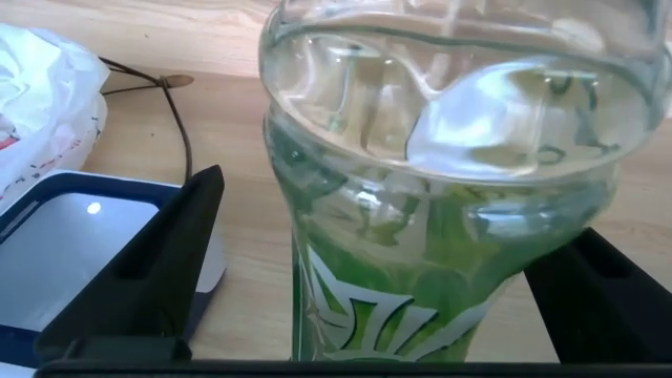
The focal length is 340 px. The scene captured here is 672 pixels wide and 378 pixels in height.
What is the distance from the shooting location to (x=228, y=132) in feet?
1.186

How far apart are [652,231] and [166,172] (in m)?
0.409

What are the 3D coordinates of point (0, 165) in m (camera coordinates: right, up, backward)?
(-0.225, 0.016, -0.228)

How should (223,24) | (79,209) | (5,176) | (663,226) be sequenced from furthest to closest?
(223,24) → (663,226) → (5,176) → (79,209)

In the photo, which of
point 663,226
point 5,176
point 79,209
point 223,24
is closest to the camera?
point 79,209

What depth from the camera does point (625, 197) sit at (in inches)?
12.00

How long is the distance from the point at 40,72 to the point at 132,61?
190 millimetres

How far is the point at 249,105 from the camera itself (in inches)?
16.23

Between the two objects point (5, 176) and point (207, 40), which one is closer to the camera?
point (5, 176)

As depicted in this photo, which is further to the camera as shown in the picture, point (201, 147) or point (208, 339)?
point (201, 147)

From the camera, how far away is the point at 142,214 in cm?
16.4

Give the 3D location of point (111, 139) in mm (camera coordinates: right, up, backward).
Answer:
(-225, 50, -341)

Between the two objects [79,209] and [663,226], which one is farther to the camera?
[663,226]

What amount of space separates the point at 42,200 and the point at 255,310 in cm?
12.4

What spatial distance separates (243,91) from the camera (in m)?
0.440

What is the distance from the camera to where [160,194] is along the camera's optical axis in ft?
0.565

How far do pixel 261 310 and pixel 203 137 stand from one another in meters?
0.216

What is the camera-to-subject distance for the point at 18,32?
33.1 centimetres

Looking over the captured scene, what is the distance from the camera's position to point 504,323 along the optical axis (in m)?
0.205

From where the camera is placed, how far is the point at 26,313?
0.416 feet

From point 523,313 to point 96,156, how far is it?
1.220 feet

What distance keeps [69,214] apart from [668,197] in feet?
1.483

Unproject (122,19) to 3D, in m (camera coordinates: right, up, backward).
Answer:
(-0.291, 0.232, -0.462)
